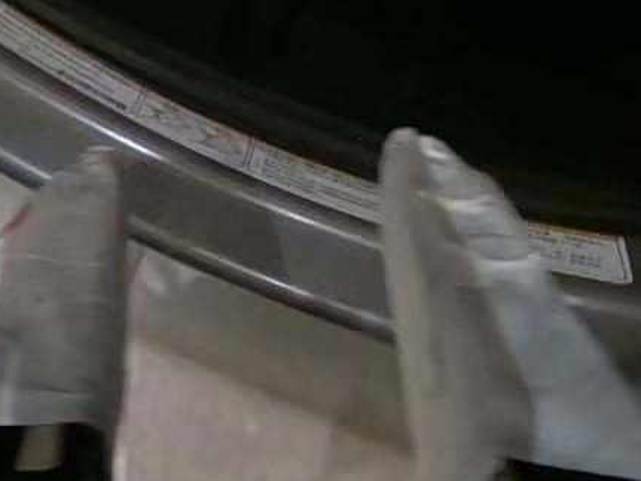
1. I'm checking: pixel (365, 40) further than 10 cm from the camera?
yes
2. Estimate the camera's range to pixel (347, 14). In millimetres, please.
About 325 mm from the camera.
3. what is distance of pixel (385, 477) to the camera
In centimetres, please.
About 66.2 cm.
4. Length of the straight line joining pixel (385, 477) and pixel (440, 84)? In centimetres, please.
I get 40.2 cm.
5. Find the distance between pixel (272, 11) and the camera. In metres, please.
The camera is 0.321 m from pixel (272, 11).
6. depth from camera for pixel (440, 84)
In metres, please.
0.318 m, roughly.
